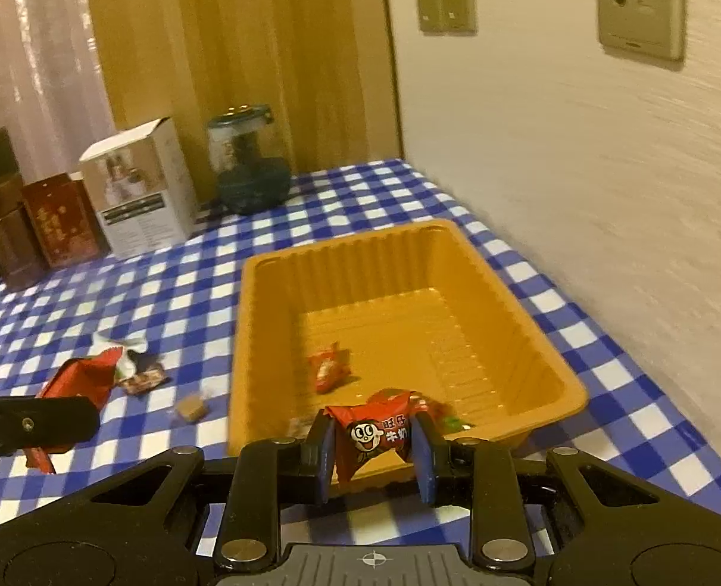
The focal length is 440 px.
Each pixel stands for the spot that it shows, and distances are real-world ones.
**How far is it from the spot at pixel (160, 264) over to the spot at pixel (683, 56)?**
0.660 m

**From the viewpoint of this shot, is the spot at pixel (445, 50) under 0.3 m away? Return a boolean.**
False

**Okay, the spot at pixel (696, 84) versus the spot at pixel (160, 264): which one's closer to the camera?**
The spot at pixel (696, 84)

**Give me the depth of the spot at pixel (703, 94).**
0.199 m

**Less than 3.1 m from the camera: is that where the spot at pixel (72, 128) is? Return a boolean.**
True

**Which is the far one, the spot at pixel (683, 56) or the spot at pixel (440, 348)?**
The spot at pixel (440, 348)

